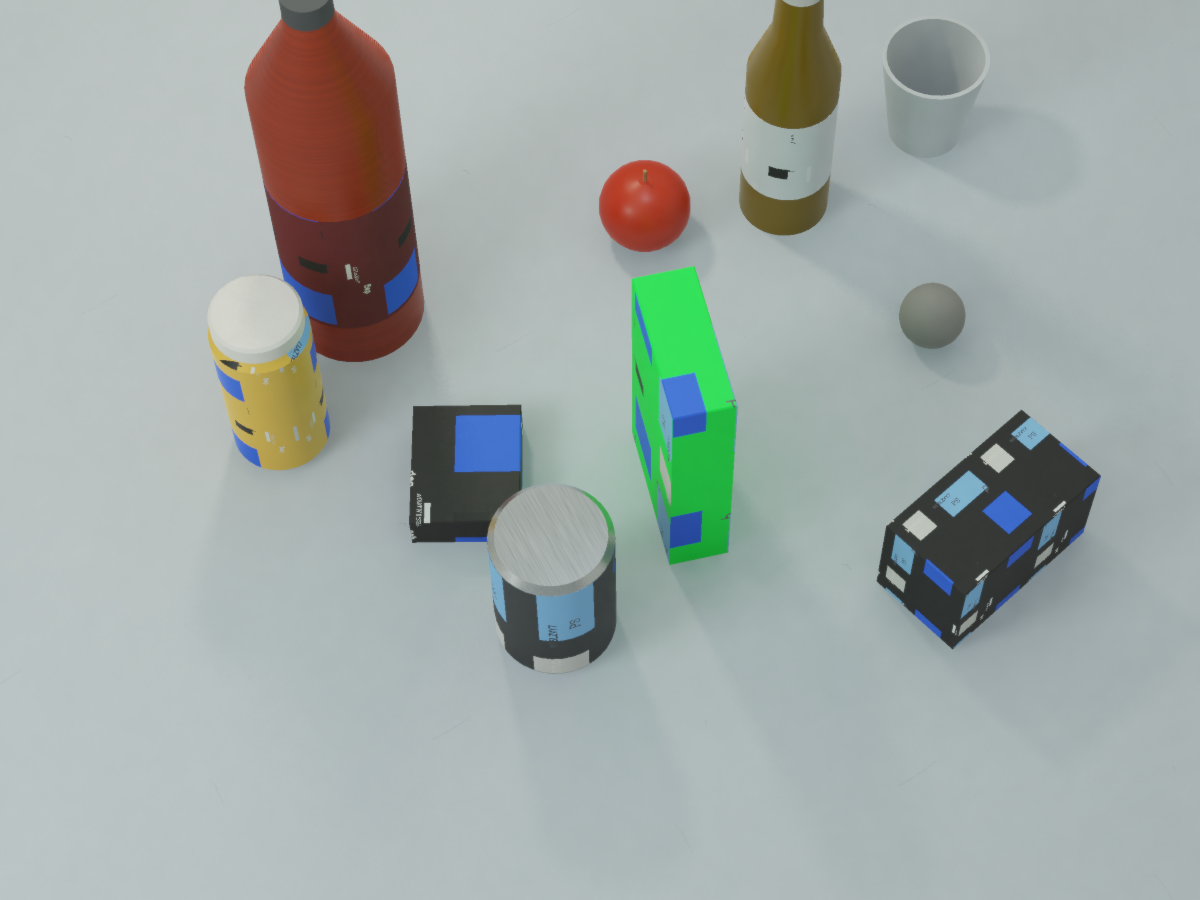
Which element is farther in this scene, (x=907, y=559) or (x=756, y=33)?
(x=756, y=33)

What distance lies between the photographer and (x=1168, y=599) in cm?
154.2

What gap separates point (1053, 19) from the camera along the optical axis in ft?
5.838

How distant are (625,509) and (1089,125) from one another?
0.440 m

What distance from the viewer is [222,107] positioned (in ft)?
5.736

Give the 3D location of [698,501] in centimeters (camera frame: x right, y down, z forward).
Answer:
(5.9, 3.1, 149.7)

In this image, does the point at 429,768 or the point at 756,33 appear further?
the point at 756,33

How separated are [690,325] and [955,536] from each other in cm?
20.5

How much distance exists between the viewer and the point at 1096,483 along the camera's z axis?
1510mm

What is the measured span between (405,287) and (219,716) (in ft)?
0.976

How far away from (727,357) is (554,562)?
26.0 centimetres

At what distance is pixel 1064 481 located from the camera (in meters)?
1.503

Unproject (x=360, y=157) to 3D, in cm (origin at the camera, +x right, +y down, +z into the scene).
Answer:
(-13.9, -17.0, 146.2)

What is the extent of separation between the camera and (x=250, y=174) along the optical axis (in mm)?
1718

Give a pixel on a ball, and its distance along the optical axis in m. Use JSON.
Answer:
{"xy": [932, 315], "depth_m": 1.605}

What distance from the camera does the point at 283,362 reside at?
1495 mm

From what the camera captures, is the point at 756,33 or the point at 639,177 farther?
the point at 756,33

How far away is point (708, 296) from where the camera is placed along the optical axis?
5.452 ft
